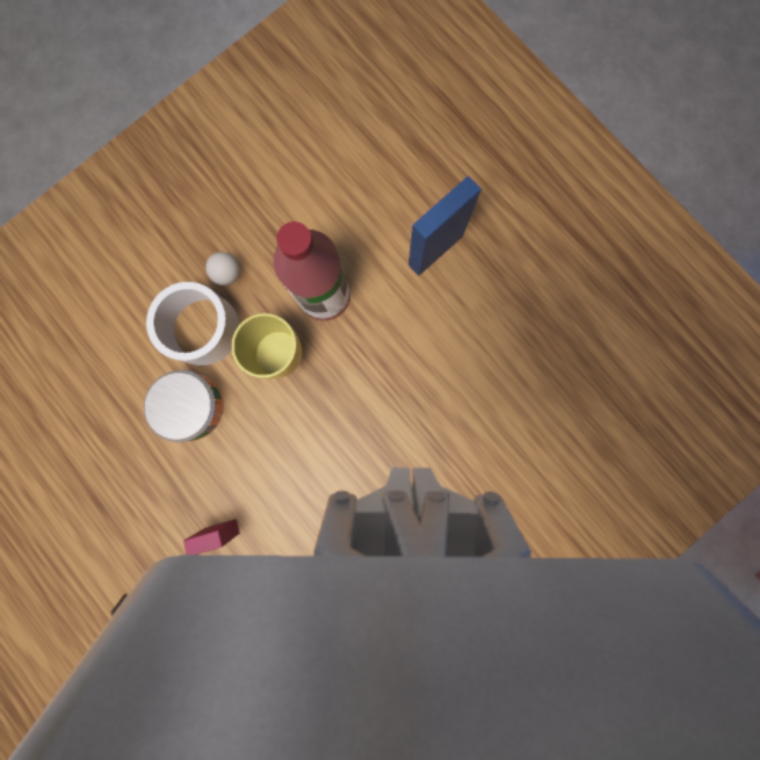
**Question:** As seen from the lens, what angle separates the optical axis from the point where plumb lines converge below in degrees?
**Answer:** 5 degrees.

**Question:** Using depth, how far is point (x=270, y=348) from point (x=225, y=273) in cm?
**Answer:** 10.3 centimeters.

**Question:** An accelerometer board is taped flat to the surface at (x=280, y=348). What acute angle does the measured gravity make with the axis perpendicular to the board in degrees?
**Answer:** 0 degrees.

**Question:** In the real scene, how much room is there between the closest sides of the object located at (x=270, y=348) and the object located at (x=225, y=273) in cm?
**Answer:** 7.2 centimeters.

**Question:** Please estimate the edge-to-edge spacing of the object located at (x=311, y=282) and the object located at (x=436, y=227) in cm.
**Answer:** 8.0 centimeters.

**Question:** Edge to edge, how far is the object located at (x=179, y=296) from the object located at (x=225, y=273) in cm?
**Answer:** 1.2 centimeters.

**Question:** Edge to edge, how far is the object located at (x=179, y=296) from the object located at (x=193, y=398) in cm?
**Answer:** 1.0 centimeters.

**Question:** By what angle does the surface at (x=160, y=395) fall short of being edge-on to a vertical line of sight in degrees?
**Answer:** 90 degrees.

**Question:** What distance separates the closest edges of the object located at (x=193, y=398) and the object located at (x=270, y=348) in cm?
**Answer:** 5.2 centimeters.

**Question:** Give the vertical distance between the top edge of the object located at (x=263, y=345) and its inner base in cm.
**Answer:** 6.1 centimeters.

